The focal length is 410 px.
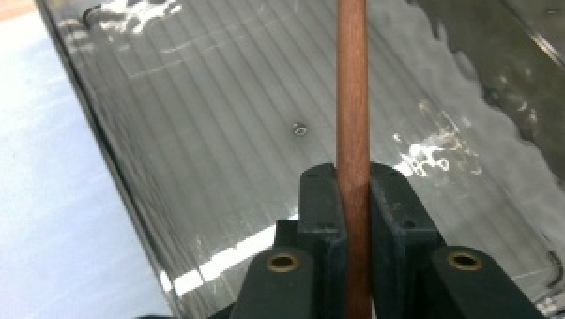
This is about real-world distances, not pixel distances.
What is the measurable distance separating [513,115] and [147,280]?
0.175 m

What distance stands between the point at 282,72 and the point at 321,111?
3.3 centimetres

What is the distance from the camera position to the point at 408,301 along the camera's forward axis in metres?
0.074

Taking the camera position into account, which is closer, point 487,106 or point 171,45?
point 487,106

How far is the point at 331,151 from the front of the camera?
0.206 m

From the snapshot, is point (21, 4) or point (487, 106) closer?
point (487, 106)

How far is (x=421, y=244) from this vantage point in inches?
2.87

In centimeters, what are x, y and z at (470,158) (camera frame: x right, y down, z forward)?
(9.7, -0.1, 20.3)

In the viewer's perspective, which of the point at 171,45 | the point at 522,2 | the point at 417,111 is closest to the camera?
the point at 522,2

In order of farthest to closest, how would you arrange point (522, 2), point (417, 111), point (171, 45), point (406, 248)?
point (171, 45) > point (417, 111) > point (522, 2) > point (406, 248)

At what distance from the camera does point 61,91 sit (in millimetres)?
223

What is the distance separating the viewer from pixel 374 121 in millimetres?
213

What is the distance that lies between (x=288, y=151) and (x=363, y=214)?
0.113 meters

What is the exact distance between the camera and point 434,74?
0.677 ft

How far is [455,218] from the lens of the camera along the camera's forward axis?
19.0 centimetres

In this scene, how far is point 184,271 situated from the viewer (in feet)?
0.598

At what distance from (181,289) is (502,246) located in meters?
0.149

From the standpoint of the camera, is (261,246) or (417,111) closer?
(261,246)

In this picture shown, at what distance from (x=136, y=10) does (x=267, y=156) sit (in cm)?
12.2

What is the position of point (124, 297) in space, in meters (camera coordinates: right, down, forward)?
(-0.067, 0.059, 0.179)

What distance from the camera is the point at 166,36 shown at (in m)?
0.238

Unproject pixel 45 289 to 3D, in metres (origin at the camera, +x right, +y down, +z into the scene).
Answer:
(-0.101, 0.056, 0.180)

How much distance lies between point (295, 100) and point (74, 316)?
0.142 m
